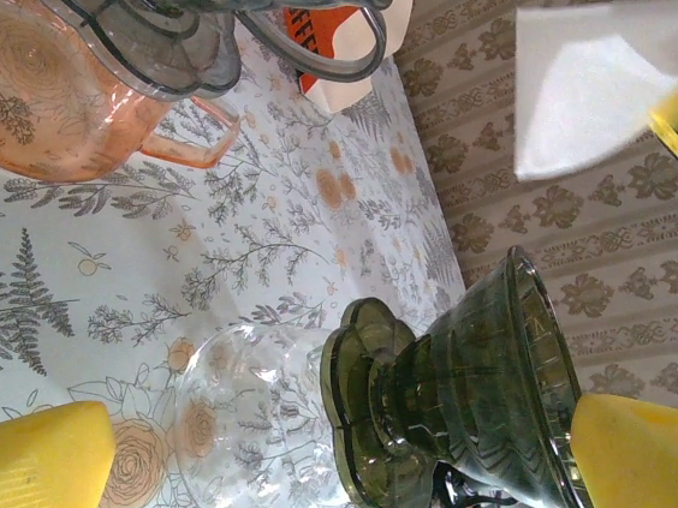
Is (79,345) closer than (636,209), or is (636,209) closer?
(79,345)

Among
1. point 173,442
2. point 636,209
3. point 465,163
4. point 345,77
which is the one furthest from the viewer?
point 465,163

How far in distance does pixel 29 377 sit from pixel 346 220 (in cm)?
31.0

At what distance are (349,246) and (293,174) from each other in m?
0.091

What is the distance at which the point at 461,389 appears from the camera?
6.22 inches

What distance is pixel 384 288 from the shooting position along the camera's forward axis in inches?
18.93

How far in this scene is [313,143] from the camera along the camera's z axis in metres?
0.436

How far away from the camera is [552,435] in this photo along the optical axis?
13.5cm

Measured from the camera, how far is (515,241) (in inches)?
29.53

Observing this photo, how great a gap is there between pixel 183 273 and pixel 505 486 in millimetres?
190

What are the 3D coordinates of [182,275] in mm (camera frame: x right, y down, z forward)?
(-88, 12, 261)

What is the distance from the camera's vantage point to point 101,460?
90 millimetres

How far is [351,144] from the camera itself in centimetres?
51.3

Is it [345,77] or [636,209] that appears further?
[636,209]

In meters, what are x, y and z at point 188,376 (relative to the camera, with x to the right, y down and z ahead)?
(-0.076, 0.062, 0.236)

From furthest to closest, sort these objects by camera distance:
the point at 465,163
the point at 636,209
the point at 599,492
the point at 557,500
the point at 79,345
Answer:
1. the point at 465,163
2. the point at 636,209
3. the point at 79,345
4. the point at 557,500
5. the point at 599,492

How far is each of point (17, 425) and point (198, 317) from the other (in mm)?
185

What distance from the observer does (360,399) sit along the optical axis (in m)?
0.190

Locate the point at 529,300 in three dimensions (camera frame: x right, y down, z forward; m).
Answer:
(0.084, 0.021, 0.207)

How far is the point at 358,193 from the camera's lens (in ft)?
1.616

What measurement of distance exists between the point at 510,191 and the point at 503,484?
2.160 feet

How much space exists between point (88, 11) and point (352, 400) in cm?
16.0

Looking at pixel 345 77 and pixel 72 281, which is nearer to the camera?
pixel 345 77
